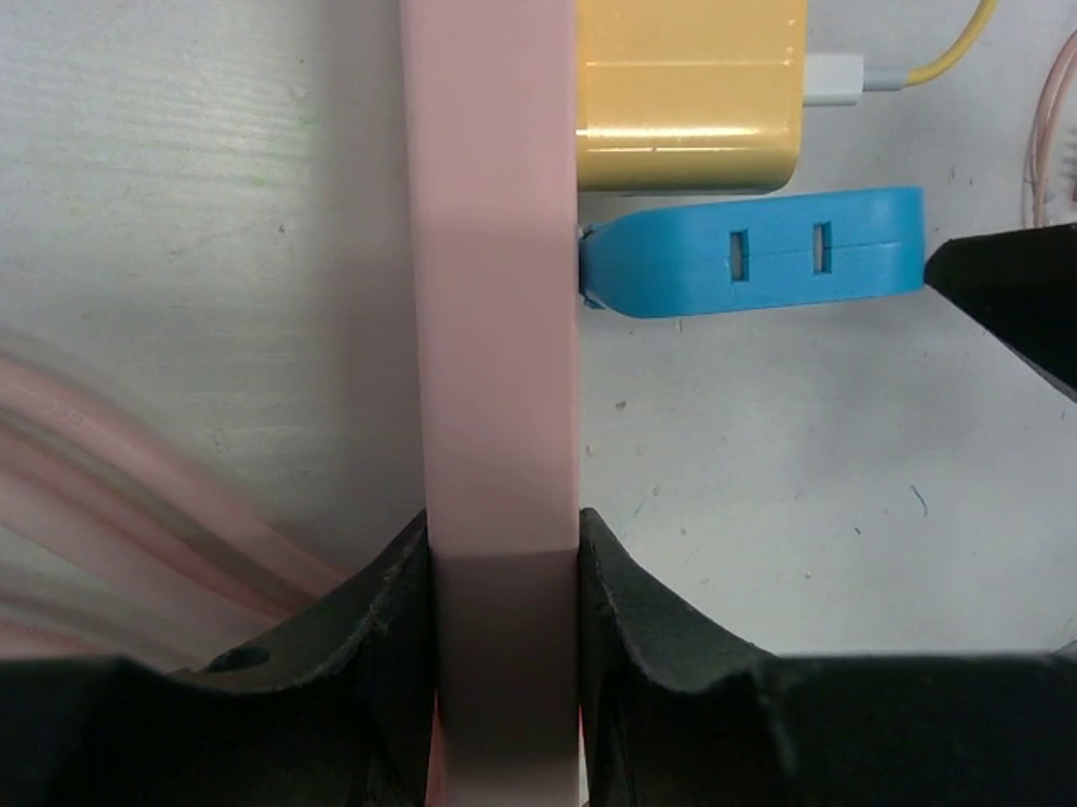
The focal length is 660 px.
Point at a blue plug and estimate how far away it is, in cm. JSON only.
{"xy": [758, 253], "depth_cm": 9.6}
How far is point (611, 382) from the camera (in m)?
0.180
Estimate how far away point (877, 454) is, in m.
0.259
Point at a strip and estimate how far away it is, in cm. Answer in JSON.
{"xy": [497, 303], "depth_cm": 10.6}
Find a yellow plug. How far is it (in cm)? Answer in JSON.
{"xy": [690, 93], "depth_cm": 11.2}
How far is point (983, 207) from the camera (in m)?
0.263
